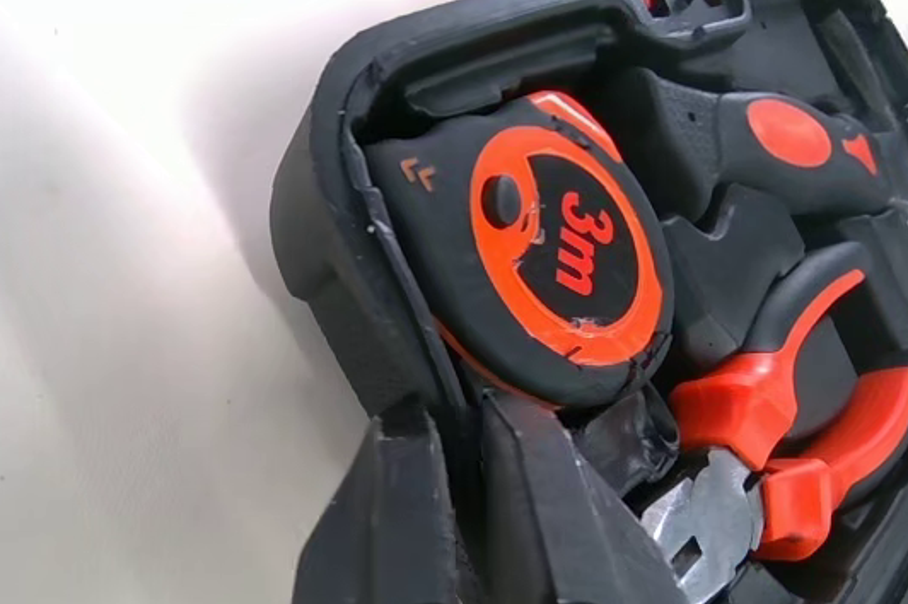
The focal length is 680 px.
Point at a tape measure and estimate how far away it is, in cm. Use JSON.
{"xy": [528, 229], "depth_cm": 10.9}
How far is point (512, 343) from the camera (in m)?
0.102
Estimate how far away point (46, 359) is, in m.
0.104
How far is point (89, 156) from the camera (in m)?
0.113
